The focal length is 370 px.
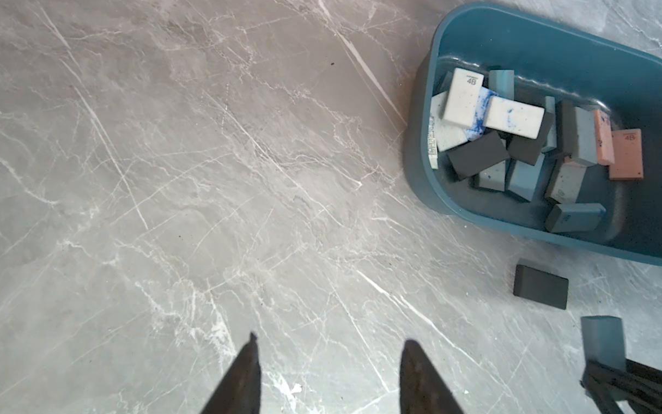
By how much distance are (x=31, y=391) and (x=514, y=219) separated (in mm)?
382

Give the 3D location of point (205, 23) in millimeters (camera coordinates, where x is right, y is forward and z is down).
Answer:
(-107, 296, -147)

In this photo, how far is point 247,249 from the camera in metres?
0.291

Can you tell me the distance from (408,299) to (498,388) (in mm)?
100

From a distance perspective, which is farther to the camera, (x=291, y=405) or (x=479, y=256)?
(x=479, y=256)

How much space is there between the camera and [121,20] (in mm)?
284

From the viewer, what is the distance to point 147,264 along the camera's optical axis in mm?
278

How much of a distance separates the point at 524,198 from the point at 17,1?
44.4cm

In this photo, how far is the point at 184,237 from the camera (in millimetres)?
283

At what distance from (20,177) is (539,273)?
1.357ft

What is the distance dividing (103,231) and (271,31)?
0.198m

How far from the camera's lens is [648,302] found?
351 mm

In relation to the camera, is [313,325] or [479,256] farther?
[479,256]

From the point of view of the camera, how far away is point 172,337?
0.278 metres

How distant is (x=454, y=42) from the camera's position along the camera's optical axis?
30.7 cm

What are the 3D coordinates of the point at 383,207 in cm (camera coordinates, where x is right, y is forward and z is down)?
(4.4, 31.2, -0.1)

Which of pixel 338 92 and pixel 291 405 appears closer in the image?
pixel 291 405

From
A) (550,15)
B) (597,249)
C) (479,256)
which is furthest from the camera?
(550,15)

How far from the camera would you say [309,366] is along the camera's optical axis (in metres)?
0.293

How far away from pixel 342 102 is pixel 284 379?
209 millimetres

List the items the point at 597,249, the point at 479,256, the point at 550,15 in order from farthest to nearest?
the point at 550,15 → the point at 479,256 → the point at 597,249

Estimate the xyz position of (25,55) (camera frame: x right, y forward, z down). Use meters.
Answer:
(-0.235, 0.271, -0.110)

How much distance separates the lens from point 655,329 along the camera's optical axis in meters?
0.350
